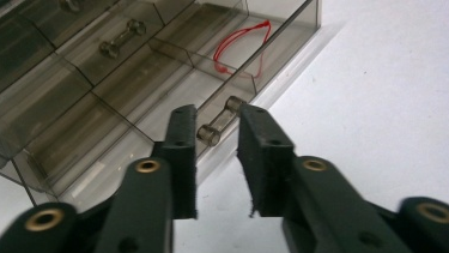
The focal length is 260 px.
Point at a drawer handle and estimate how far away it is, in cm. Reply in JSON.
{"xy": [135, 26], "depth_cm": 17.9}
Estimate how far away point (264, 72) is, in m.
0.178
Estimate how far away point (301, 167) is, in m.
0.075
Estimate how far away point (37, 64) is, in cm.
15.5
